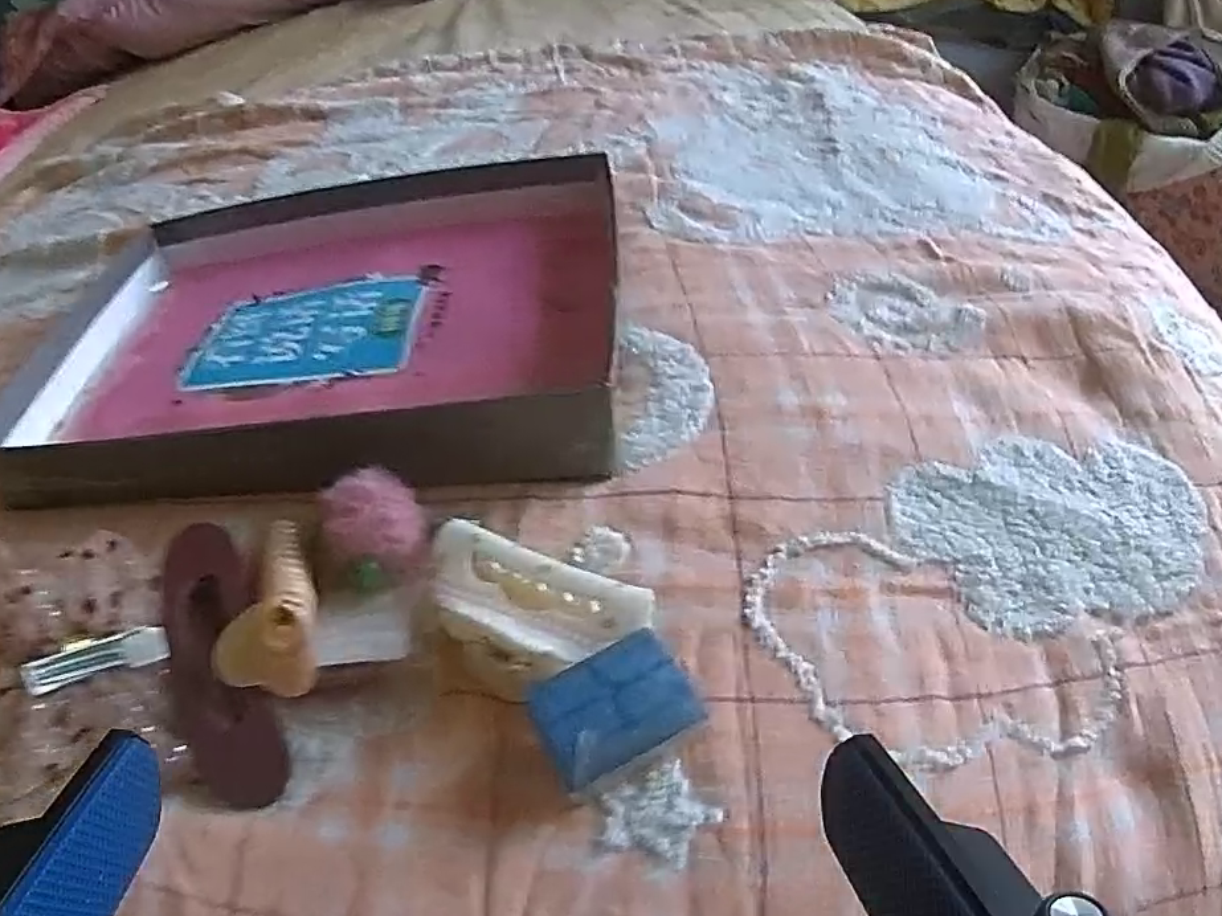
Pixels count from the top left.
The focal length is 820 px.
gripper aperture needed for the pink pompom (cm)?

About 4 cm.

Find the distance between the pink pompom and the camera. Give it in cm.

About 27 cm.

